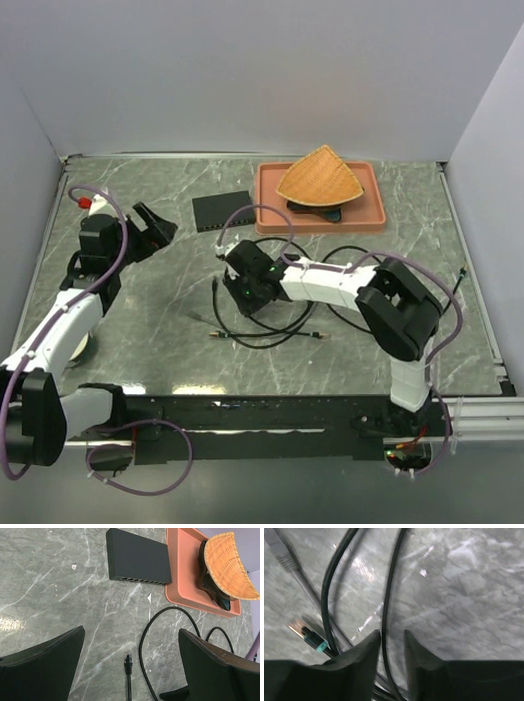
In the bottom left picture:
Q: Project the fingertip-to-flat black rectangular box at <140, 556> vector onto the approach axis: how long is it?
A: 23.9 cm
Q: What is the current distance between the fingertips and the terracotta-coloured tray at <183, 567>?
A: 37.0 cm
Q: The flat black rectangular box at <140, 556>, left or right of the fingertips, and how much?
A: 0.9 cm to the right
